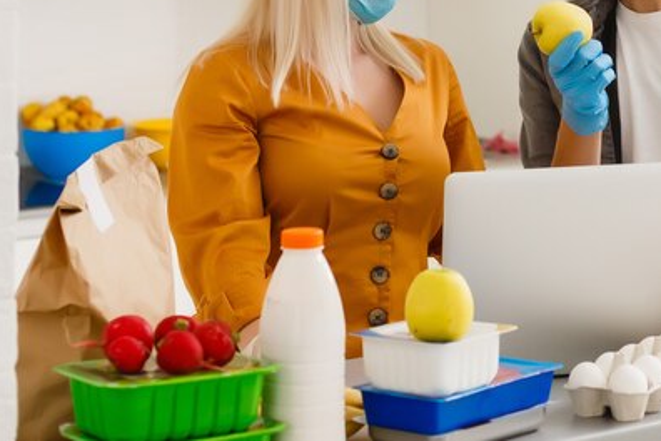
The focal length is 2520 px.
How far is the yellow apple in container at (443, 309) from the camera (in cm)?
288.3
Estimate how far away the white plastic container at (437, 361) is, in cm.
289.5
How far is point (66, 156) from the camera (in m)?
5.324
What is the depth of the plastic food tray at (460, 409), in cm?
290.9
